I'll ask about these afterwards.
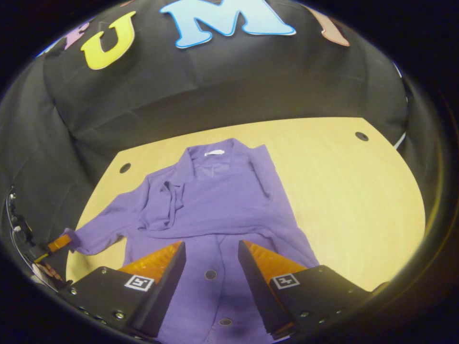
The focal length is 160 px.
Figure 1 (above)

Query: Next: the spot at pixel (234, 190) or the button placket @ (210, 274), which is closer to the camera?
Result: button placket @ (210, 274)
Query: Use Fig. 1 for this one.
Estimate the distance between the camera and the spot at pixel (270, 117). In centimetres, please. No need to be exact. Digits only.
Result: 51
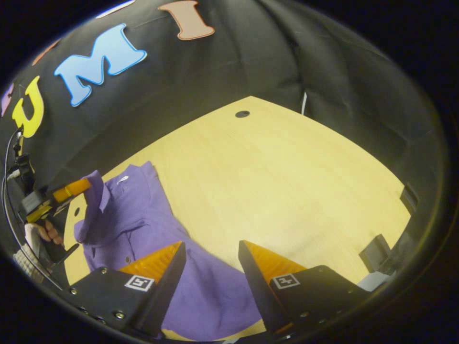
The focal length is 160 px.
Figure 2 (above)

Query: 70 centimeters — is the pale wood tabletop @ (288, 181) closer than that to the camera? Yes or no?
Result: Yes
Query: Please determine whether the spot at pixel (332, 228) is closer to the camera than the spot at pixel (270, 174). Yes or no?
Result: Yes
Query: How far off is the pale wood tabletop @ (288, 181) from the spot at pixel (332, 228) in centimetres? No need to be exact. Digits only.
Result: 14
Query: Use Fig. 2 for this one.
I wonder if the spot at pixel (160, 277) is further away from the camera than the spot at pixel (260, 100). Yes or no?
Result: No
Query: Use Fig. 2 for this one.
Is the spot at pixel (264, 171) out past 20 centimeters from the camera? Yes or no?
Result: Yes
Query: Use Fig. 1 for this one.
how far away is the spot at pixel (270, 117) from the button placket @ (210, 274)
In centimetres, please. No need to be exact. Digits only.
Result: 55
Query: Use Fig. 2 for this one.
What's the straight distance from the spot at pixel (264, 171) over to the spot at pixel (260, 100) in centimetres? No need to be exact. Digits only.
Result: 43
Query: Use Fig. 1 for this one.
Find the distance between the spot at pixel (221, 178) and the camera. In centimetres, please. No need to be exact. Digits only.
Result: 35
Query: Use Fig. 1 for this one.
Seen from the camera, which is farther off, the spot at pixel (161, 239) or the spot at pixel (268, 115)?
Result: spot at pixel (268, 115)
